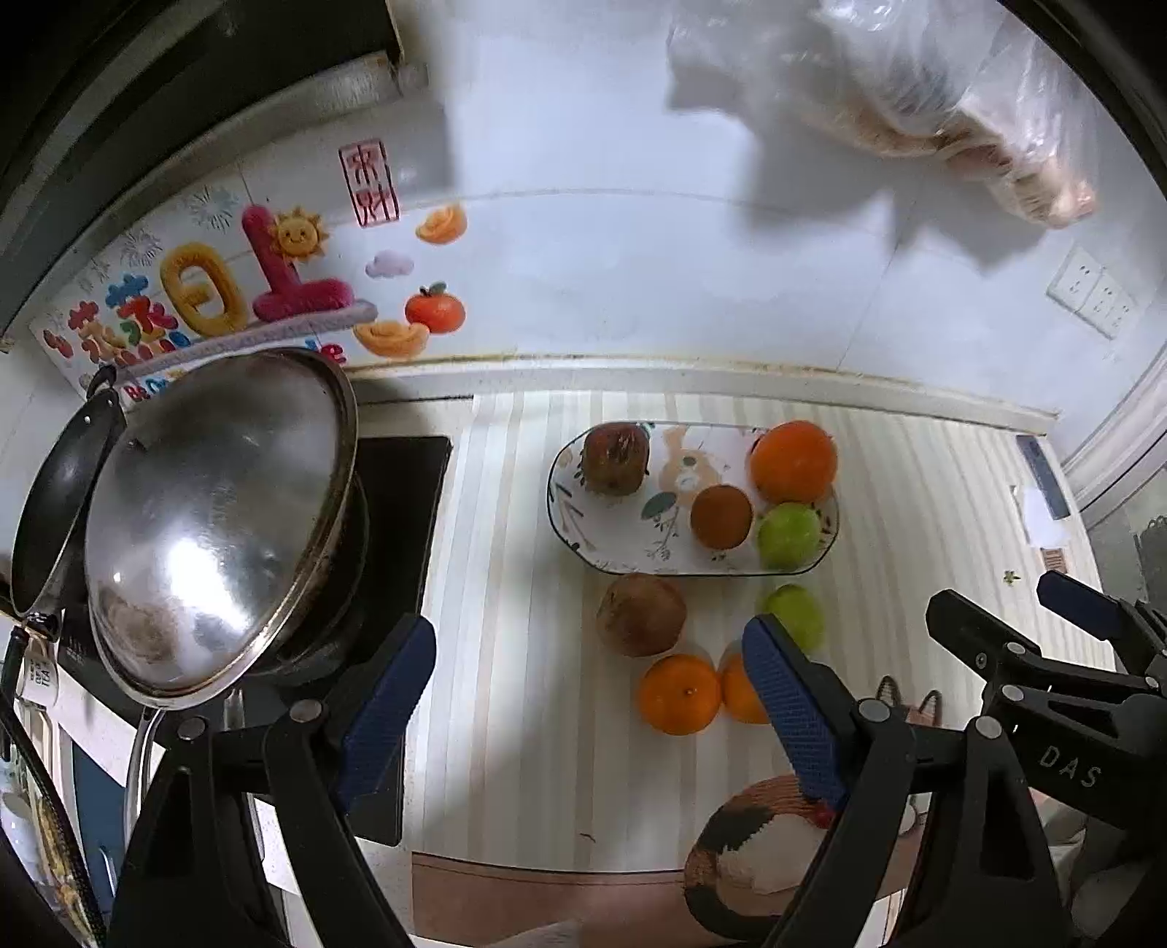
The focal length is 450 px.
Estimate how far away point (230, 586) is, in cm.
20.4
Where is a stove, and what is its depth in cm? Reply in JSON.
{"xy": [397, 496], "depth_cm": 41.8}
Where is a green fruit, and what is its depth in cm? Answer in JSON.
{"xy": [794, 617], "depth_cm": 31.2}
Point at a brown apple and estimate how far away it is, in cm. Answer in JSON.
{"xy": [640, 615], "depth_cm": 30.5}
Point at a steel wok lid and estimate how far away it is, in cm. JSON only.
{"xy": [212, 510], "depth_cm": 21.5}
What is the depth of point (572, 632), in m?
0.357
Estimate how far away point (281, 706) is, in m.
0.306
